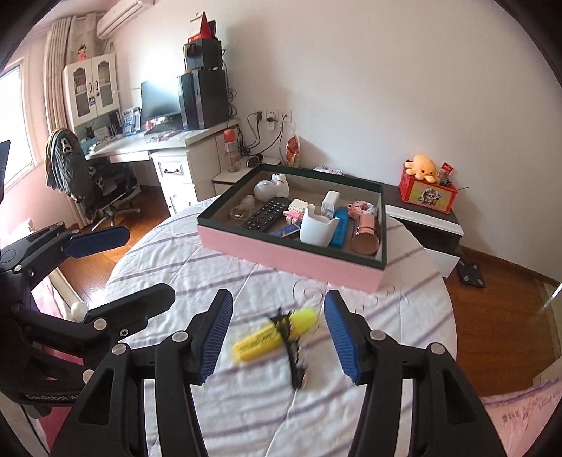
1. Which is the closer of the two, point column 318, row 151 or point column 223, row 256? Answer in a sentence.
When point column 318, row 151 and point column 223, row 256 are compared by distance to the camera, the closer is point column 223, row 256.
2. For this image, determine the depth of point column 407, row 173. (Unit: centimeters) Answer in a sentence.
Along the camera's viewing axis, point column 407, row 173 is 97.8 cm out.
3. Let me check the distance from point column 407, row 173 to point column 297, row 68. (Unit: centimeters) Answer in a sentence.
Point column 407, row 173 and point column 297, row 68 are 87.2 cm apart.
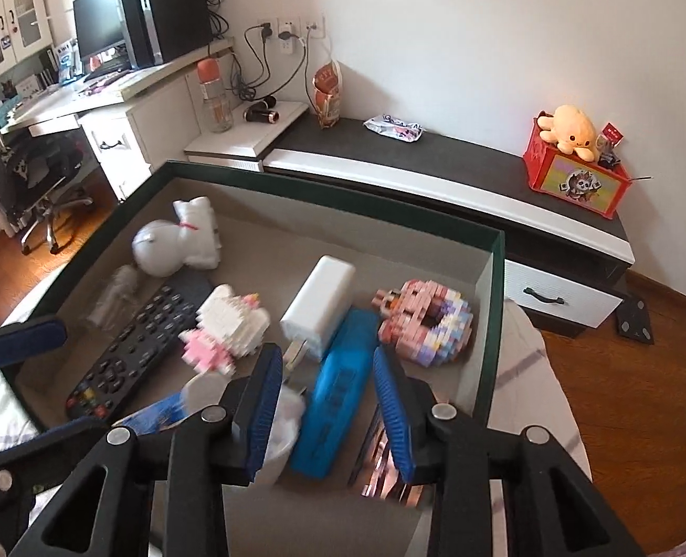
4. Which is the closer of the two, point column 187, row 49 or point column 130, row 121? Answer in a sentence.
When point column 187, row 49 and point column 130, row 121 are compared by distance to the camera, the closer is point column 130, row 121.
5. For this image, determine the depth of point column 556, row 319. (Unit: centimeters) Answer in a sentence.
Along the camera's viewing axis, point column 556, row 319 is 93.9 cm out.
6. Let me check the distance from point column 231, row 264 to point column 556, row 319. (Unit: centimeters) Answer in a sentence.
Point column 231, row 264 and point column 556, row 319 are 109.3 cm apart.
